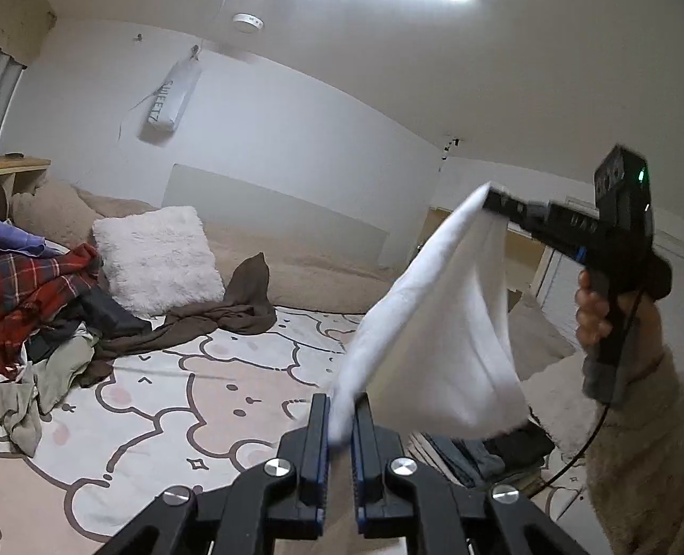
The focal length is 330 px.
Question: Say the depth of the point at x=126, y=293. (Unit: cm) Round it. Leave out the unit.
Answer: 74

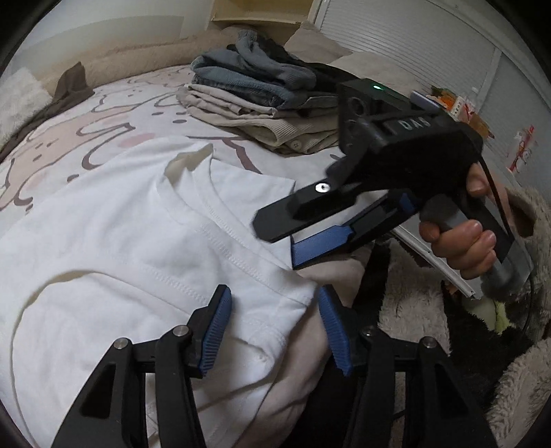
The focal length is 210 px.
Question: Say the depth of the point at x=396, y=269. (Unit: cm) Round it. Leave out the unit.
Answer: 18

